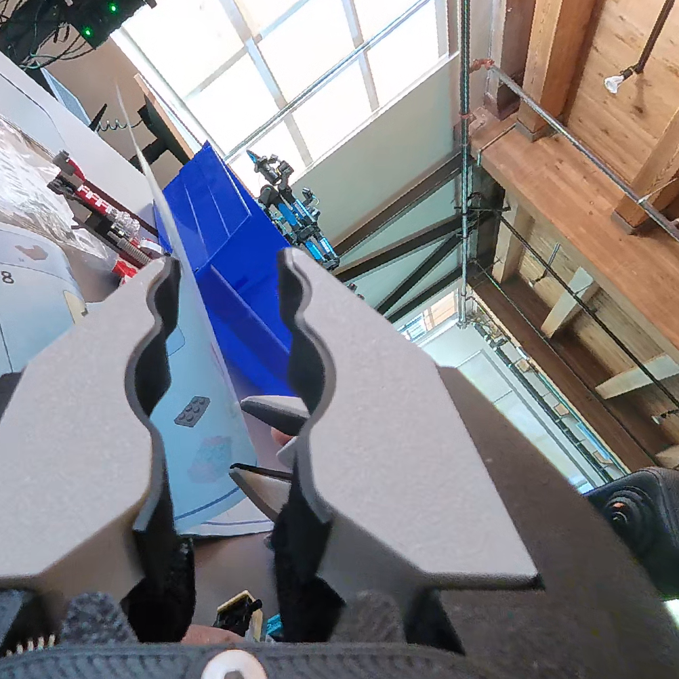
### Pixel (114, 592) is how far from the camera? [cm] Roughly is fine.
Around 7 centimeters.

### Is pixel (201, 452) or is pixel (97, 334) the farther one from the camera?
Pixel (201, 452).

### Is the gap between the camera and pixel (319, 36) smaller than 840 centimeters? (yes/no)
Yes.

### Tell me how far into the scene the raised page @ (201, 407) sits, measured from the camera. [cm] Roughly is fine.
Around 19 centimeters.

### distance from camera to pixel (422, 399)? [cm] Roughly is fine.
Around 9 centimeters.

